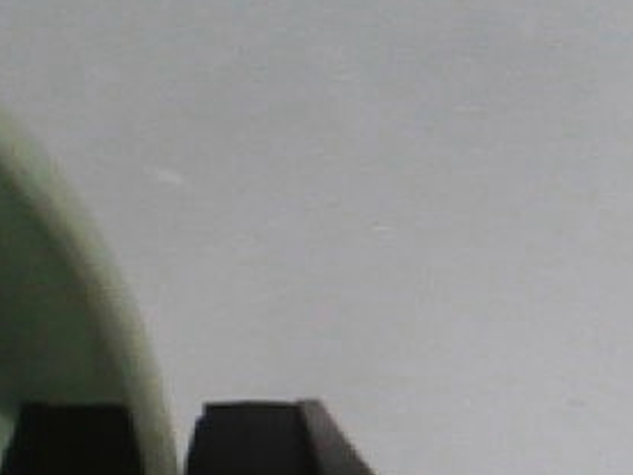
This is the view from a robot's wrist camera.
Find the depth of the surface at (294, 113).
0.285 m

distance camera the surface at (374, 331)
0.284 m

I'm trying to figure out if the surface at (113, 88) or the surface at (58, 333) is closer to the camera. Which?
the surface at (58, 333)

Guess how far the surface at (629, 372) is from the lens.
0.286 m

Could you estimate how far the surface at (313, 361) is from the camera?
0.284 m

